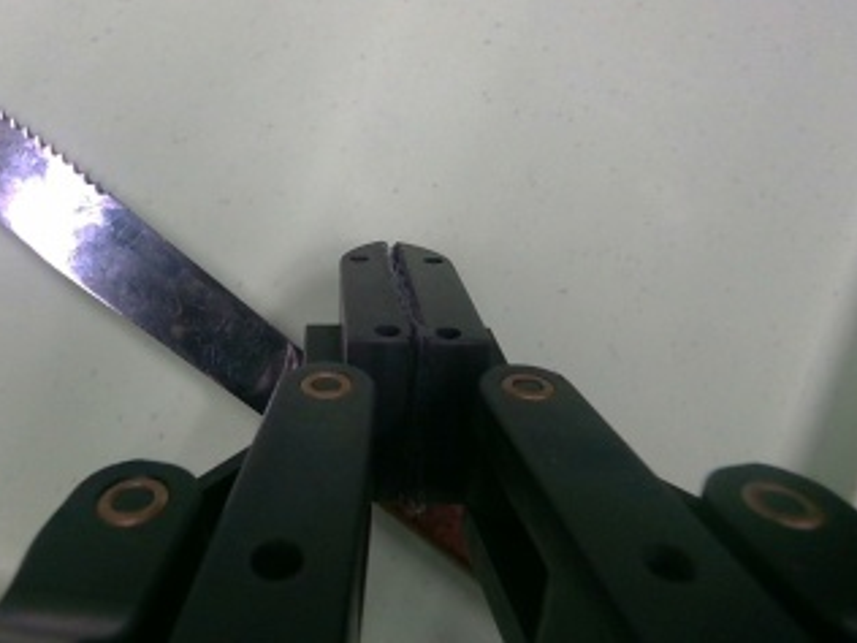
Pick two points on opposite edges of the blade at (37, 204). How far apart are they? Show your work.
Physical size: about 1.5 cm
Endpoints: (15, 233), (69, 164)
Size in the image = sqrt((69 - 15)^2 + (233 - 164)^2) = 88 px
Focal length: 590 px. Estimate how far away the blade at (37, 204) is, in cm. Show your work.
Distance from the camera = focal length * physical size / size in the image = 590 * 1.5 / 88 = 10.1 cm
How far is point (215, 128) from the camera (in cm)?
10.7
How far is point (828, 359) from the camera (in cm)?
12.4
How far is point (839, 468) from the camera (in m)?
0.117
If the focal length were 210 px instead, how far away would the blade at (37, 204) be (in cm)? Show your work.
Distance from the camera = focal length * physical size / size in the image = 210 * 1.5 / 88 = 3.6 cm
